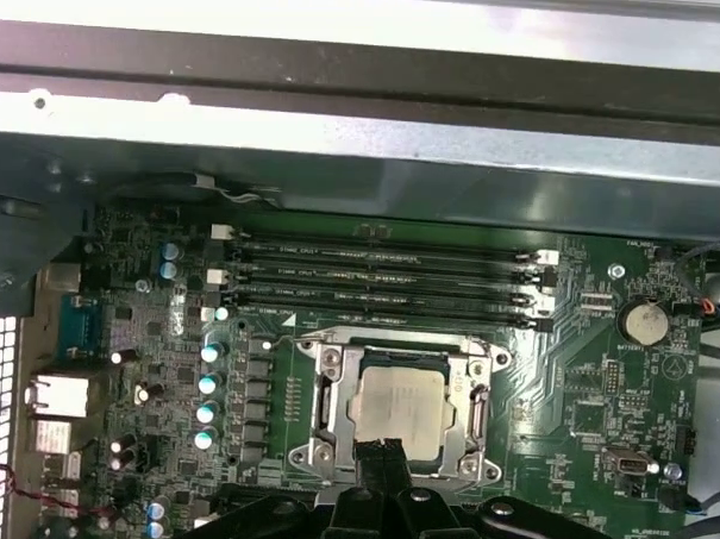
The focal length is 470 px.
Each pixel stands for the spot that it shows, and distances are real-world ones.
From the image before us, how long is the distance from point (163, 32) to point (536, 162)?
0.065 metres

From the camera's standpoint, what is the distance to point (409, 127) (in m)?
0.079

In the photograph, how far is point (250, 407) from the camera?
8.67 inches

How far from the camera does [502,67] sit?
0.254 ft

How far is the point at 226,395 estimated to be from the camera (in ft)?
0.743

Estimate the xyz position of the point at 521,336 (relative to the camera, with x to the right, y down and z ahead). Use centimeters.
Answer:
(7.8, 3.2, 22.8)

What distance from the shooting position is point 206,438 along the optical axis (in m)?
0.218

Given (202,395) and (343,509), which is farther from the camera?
(202,395)

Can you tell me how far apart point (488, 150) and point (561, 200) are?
0.093 meters

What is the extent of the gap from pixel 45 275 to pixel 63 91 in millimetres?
153

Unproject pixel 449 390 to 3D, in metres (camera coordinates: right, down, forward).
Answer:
(0.042, 0.057, 0.220)

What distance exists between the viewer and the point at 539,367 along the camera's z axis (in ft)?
0.747

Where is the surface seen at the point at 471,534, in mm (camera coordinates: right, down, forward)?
(22, 52, 91)

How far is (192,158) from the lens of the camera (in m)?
0.156

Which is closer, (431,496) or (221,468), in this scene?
(431,496)

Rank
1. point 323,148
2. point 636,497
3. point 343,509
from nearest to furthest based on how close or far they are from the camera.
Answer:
point 323,148 < point 343,509 < point 636,497

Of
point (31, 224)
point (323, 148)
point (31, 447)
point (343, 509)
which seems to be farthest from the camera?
point (31, 447)

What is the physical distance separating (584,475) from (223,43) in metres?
0.242

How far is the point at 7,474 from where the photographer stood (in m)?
0.190

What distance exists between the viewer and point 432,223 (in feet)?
0.723

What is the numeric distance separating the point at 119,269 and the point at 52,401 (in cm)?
6.6

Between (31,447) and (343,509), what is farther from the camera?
(31,447)
